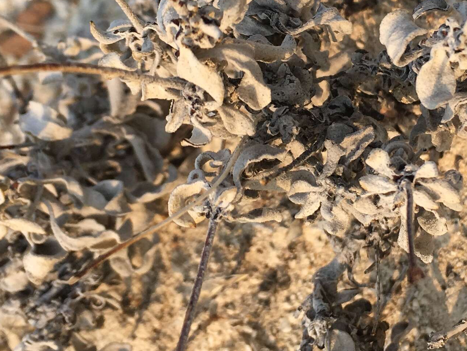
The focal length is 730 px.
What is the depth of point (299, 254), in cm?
20.6
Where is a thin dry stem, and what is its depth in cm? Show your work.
Pixel: (168, 219)
Opposite edges: (66, 283), (247, 142)
Size in pixels = √((247 - 66)² + (283 - 142)²) = 229 px
Physical size ≈ 4.9 cm
Distance = focal length · physical size / size in pixels = 730 · 4.9 / 229 = 15.6 cm
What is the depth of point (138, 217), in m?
0.208
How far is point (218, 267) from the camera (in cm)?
20.7
